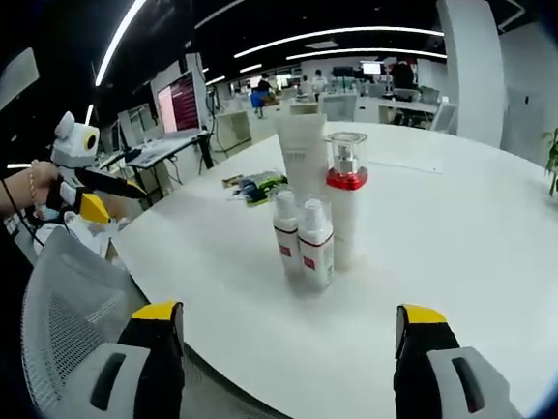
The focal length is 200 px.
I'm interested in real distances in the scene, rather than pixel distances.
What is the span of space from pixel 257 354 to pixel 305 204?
0.16 m

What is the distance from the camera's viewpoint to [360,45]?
355.0 centimetres

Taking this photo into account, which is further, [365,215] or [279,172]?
[279,172]

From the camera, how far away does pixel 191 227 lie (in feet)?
1.32

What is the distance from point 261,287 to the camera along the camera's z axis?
0.25 metres

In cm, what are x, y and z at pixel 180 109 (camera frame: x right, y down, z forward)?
(-39.4, -39.7, 67.3)

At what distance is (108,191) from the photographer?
0.847 ft

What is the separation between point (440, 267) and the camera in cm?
20.8

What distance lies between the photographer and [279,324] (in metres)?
0.20

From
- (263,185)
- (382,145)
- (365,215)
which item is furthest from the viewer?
(382,145)

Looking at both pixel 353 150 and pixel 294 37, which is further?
pixel 294 37

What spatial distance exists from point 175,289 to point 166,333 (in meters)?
0.24

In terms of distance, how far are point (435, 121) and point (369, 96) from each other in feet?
6.45

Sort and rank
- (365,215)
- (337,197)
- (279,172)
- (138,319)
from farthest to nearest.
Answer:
(279,172) > (365,215) > (337,197) > (138,319)

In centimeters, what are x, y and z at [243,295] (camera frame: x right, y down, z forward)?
(-4.7, 11.1, 24.5)

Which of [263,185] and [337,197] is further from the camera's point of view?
[263,185]

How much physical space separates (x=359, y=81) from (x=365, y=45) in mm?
1080

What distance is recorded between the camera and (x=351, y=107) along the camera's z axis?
1766mm

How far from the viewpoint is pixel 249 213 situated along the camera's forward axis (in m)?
0.41

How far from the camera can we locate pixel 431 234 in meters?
0.26

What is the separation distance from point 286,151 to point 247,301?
0.615 ft

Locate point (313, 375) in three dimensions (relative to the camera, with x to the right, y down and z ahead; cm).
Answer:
(3.3, 16.0, 14.5)

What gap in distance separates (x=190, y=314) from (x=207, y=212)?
0.26m
